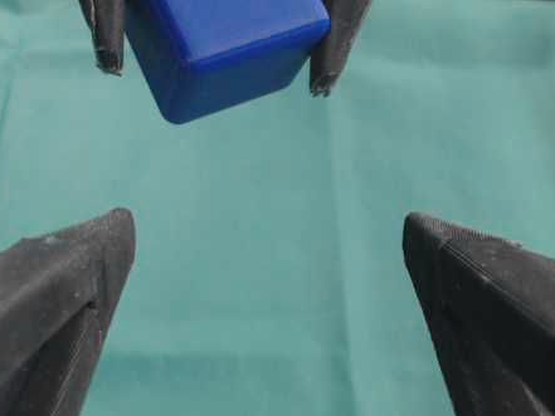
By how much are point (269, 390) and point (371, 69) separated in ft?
0.934

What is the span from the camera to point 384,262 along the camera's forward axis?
522 mm

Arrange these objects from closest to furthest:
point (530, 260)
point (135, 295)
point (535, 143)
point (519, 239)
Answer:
point (530, 260), point (135, 295), point (519, 239), point (535, 143)

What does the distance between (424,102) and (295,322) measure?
0.221 m

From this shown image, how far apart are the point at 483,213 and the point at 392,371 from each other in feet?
0.469

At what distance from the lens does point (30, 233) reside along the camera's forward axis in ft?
1.686

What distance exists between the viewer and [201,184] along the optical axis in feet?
1.803

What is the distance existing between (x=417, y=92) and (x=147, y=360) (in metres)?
0.299

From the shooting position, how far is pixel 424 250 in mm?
152

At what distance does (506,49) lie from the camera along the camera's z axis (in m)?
0.657

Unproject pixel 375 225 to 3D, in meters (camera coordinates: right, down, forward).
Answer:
(0.066, 0.012, 0.539)

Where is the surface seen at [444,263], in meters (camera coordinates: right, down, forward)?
(0.029, 0.010, 0.141)

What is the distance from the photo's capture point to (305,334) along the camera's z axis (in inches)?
19.10

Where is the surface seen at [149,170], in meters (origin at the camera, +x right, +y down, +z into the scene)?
(-0.089, -0.026, 0.553)

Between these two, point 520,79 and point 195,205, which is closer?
point 195,205

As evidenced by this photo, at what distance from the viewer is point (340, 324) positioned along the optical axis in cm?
49.1

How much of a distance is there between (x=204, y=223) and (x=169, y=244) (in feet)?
0.093

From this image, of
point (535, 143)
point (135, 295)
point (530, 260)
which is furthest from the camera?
point (535, 143)

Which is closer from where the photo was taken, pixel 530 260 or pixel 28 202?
pixel 530 260

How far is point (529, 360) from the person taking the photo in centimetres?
10.8

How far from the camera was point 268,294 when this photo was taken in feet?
1.642

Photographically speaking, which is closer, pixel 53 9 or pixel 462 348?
pixel 462 348

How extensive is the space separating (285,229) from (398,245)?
75mm
